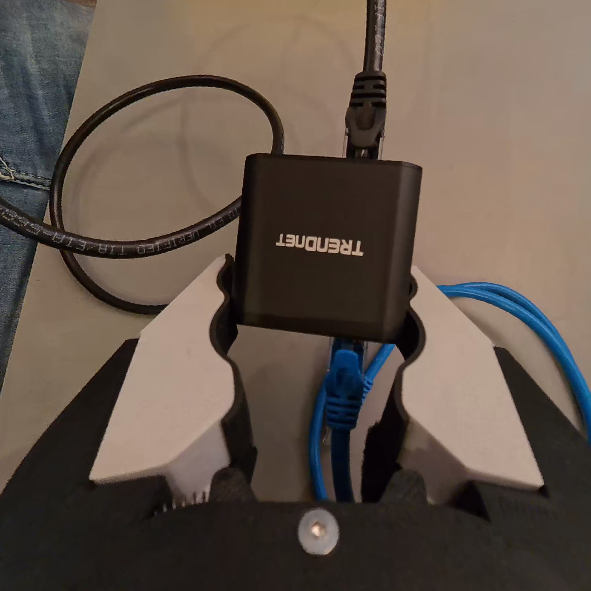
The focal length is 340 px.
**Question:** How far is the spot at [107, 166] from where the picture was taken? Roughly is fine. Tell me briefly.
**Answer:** About 251 mm.

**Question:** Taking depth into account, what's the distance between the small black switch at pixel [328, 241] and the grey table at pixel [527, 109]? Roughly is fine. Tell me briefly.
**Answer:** Looks like 245 mm.

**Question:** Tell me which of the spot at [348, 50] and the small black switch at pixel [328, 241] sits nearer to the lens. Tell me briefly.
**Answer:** Should be the small black switch at pixel [328, 241].

